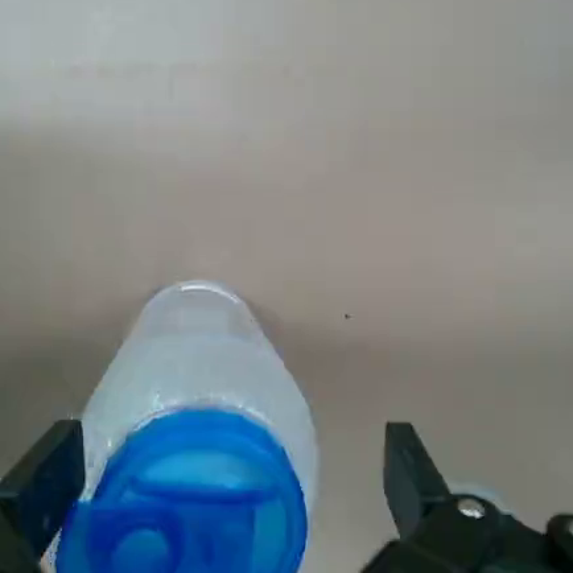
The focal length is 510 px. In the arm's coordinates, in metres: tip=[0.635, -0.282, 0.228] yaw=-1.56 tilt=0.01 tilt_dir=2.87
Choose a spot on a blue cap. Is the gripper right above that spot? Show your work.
Blue cap: at (200, 494)
Going straight down, the gripper lands at: (237, 429)
Offset right in the picture ≈ -0.008 m
Offset up in the picture ≈ -0.006 m
Picture right, in the arm's axes = (cos(yaw), sin(yaw)) = (cos(-1.56), sin(-1.56)) = (0.011, -1.000)
Picture up, in the arm's axes = (-sin(yaw), cos(yaw)) = (1.000, 0.011)
Move = offset right · picture right + offset up · picture up = -0.008 · (0.011, -1.000) + (-0.006) · (1.000, 0.011) = (-0.006, 0.008) m
Target = tip + move = (0.635, -0.282) + (-0.006, 0.008) = (0.629, -0.274) m
Length of the move = √((-0.006)² + 0.008²) = 0.010 m
Lined up (within 0.02 m)? 0.010 < 0.02, so yes
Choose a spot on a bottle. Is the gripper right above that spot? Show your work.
Bottle: at (202, 450)
Going straight down, the gripper lands at: (237, 429)
Offset right in the picture ≈ -0.009 m
Offset up in the picture ≈ 0.001 m
Picture right, in the arm's axes = (cos(yaw), sin(yaw)) = (cos(-1.56), sin(-1.56)) = (0.011, -1.000)
Picture up, in the arm's axes = (-sin(yaw), cos(yaw)) = (1.000, 0.011)
Move = offset right · picture right + offset up · picture up = -0.009 · (0.011, -1.000) + 0.001 · (1.000, 0.011) = (0.001, 0.009) m
Target = tip + move = (0.635, -0.282) + (0.001, 0.009) = (0.636, -0.273) m
Length of the move = √(0.001² + 0.009²) = 0.009 m
Lined up (within 0.02 m)? 0.009 < 0.02, so yes
